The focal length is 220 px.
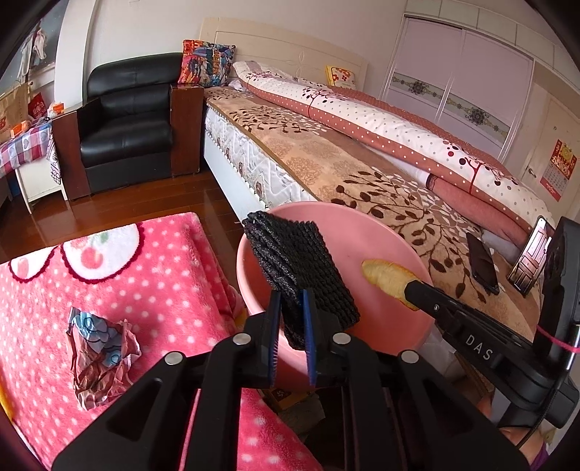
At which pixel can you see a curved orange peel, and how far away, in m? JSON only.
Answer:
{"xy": [384, 275], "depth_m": 0.179}

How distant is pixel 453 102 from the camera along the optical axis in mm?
1612

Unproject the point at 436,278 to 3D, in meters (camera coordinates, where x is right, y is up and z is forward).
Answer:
(0.214, -0.059, 0.274)

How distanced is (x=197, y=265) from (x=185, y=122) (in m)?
1.12

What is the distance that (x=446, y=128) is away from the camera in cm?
182.1

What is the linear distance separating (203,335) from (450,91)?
113.67 inches

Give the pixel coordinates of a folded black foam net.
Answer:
(297, 260)

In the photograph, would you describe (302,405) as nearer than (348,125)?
Yes

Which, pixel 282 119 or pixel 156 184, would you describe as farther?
pixel 156 184

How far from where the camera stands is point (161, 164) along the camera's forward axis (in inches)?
42.07

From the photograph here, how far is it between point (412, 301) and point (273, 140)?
20.90 inches

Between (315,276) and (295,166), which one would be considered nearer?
(315,276)

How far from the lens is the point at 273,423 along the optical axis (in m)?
0.12

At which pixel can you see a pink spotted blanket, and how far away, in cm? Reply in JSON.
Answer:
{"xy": [152, 275], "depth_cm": 19.3}

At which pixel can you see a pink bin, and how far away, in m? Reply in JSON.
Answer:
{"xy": [376, 232], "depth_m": 0.302}

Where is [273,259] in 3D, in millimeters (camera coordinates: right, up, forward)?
(-10, -12, 129)

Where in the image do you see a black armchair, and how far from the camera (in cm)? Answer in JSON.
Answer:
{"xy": [127, 123], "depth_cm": 87.7}

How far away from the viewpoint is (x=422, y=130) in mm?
455

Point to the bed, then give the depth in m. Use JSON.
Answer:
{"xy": [326, 159], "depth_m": 0.487}

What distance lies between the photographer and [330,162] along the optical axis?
18.82 inches

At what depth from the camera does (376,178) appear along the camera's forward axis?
45.0 cm

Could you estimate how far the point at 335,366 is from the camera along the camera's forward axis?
2.65 inches

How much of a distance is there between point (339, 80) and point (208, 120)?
4.730 feet
